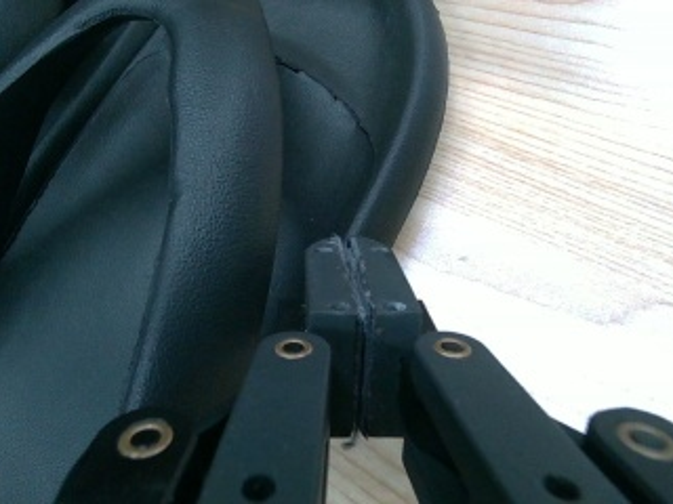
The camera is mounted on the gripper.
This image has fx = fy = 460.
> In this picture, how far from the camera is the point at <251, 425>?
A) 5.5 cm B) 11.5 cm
A
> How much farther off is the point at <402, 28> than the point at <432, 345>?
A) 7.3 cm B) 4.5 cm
A
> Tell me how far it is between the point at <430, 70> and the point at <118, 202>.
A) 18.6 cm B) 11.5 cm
B
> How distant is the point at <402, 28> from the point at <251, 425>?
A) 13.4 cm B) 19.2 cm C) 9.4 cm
A
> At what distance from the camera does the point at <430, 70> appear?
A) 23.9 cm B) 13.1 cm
B
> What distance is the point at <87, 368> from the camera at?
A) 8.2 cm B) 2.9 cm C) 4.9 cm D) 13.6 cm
D
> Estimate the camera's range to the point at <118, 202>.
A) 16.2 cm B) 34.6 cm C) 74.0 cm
A
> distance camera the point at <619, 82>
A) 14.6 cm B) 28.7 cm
A
